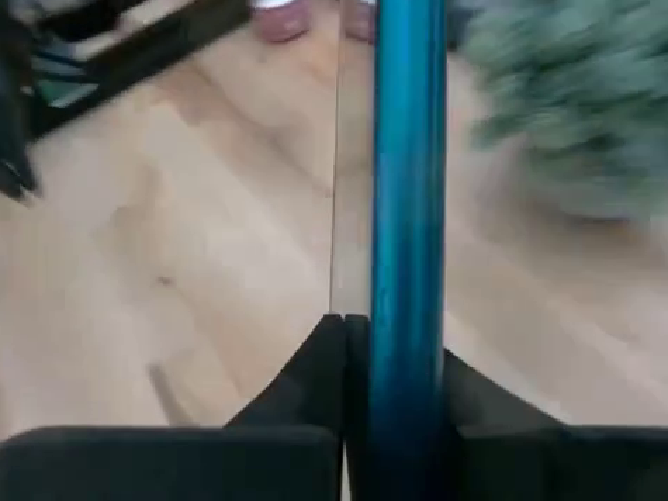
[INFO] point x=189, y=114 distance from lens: 44.2 centimeters.
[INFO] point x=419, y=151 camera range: 6.2 centimeters.
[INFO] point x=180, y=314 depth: 31.0 centimeters.
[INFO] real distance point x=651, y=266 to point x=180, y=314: 29.7 centimeters.
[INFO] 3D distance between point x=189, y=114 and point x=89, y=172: 10.9 centimeters.
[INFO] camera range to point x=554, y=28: 22.6 centimeters.
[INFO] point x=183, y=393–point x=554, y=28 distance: 28.5 centimeters.
